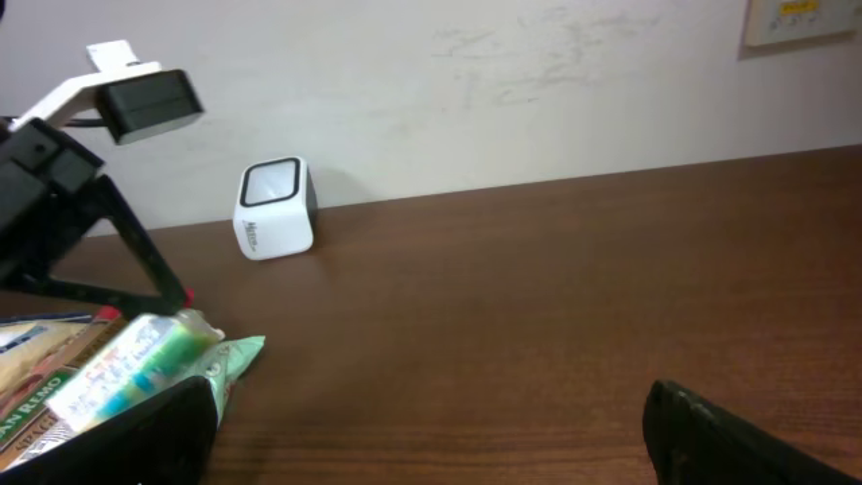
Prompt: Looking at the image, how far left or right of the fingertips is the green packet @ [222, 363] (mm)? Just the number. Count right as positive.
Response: -153

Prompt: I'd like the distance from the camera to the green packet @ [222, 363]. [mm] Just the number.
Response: 323

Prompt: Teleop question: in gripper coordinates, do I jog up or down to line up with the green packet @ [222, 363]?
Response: down

